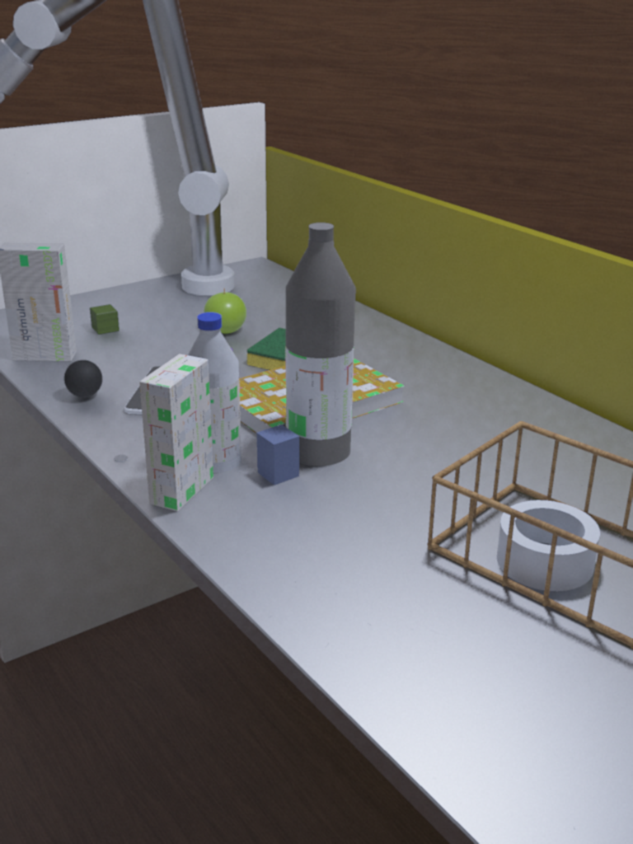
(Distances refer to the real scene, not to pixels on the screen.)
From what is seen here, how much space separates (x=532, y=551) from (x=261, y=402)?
0.50 meters

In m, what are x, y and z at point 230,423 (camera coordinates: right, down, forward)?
(-0.110, 0.002, 1.234)

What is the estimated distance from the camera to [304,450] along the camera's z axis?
126.9 cm

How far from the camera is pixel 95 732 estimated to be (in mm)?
1911

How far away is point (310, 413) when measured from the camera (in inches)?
48.85

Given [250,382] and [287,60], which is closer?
[250,382]

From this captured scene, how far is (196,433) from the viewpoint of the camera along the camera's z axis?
1178 millimetres

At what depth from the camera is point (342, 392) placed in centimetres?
123.9

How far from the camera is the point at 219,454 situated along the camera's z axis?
124.6 cm

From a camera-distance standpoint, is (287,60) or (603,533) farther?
(287,60)

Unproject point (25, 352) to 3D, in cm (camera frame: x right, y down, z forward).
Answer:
(-47.2, -11.3, 156.4)

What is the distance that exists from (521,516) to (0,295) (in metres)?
1.15

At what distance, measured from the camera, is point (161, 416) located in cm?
111.9

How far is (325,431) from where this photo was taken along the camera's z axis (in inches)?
49.30

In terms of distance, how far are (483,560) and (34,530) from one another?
1.20 meters

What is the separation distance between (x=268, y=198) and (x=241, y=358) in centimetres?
56.2
